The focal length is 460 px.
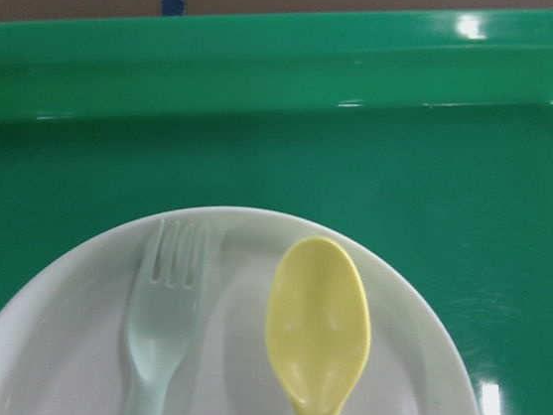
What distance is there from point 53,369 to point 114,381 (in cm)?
2.3

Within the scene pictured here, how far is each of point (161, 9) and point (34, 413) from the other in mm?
162

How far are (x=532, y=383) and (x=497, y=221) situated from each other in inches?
2.66

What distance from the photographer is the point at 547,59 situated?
17.0 cm

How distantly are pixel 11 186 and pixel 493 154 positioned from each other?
0.633 feet

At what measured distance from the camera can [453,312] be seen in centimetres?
18.5

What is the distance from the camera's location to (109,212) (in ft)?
0.592

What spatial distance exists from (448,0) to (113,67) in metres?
0.139

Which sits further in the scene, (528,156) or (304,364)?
(528,156)

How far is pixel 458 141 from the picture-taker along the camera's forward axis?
191 mm

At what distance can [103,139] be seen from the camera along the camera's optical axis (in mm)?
182

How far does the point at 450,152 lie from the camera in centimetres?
19.0

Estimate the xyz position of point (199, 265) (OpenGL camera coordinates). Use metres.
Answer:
(-0.029, -0.022, -0.172)

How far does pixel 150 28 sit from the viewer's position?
0.152 m

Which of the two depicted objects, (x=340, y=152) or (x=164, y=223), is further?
(x=340, y=152)

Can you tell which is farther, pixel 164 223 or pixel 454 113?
pixel 454 113

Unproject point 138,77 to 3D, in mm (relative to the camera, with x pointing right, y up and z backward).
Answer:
(-48, 45, -164)

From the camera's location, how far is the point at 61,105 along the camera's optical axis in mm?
175

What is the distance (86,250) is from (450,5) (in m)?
0.175

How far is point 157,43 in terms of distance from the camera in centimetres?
15.3

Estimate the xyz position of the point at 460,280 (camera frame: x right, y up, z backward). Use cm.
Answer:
(7.5, -3.0, -18.7)
